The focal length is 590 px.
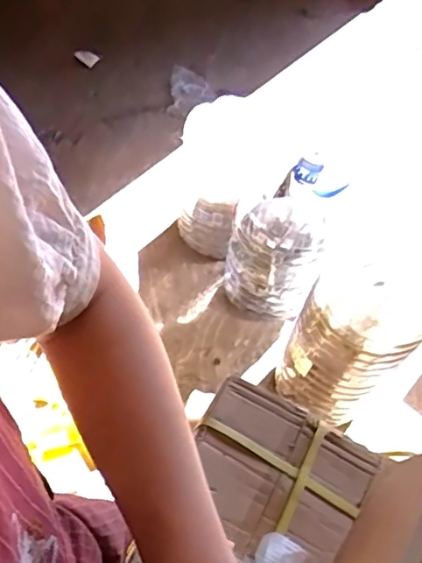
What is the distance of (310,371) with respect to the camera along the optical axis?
3.947ft

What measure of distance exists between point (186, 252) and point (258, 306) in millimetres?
331

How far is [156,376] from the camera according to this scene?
1.192 ft

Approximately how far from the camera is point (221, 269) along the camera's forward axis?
1.591 m

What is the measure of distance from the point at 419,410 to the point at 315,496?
2.765 feet

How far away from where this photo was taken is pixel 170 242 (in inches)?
67.15

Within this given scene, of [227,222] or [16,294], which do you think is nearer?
[16,294]

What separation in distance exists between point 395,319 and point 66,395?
72.0 cm

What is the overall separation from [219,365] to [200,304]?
0.184m

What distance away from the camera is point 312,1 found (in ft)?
7.980

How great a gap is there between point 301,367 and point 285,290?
0.253m

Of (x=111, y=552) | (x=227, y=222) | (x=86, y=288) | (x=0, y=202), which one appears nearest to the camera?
(x=0, y=202)

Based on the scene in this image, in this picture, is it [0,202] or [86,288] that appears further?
[86,288]

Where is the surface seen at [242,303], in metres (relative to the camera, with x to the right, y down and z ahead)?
(0.077, 0.059, 1.480)

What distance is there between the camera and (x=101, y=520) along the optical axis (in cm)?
54.1

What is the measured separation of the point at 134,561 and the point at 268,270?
2.652ft

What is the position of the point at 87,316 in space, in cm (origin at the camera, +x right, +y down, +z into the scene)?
(-7.9, 2.3, 36.9)

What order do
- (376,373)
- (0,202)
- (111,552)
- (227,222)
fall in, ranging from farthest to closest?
1. (227,222)
2. (376,373)
3. (111,552)
4. (0,202)

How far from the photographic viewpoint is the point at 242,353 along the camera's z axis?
4.777 feet

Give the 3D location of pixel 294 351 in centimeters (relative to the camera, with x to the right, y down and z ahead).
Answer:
(17.4, 15.0, 122.3)

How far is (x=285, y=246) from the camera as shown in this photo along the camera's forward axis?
4.194ft

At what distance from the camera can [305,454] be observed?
0.735 metres
